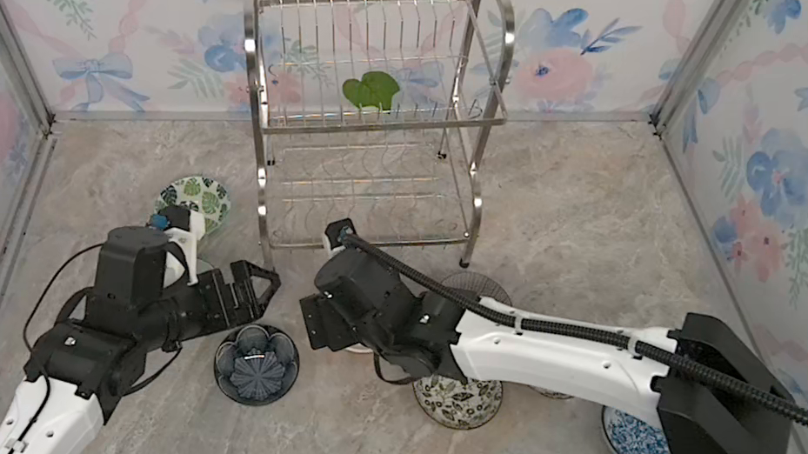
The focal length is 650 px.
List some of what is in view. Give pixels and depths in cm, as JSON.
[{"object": "stainless steel dish rack", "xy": [367, 105], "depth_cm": 85.7}, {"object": "green leaf-shaped dish", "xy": [374, 90], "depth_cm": 88.1}, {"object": "dark blue flower bowl", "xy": [256, 363], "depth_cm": 90.8}]
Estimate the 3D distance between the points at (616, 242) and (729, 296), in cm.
19.6
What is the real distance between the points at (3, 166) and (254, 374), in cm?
60.2
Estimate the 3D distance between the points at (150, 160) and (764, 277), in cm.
101.9
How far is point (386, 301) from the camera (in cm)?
65.1
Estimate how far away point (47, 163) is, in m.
1.181
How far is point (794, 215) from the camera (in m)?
0.934
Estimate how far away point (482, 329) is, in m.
0.578
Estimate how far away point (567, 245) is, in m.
1.052
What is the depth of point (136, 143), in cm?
119.1
